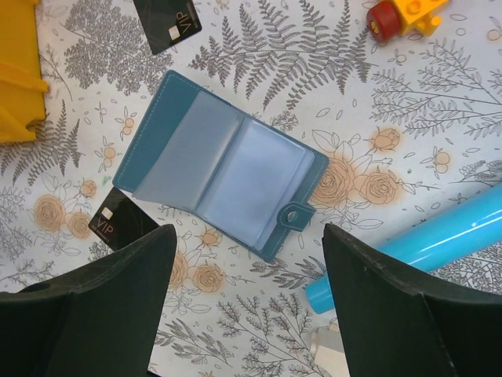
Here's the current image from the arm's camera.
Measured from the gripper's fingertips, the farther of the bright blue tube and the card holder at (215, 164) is the bright blue tube.
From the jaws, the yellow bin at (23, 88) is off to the left as seen in the photo.
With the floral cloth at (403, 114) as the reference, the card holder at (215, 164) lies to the left in the picture.
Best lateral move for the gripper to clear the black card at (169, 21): right.
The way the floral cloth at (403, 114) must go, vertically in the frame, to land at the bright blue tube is down.
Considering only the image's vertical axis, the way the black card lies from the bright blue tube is up.
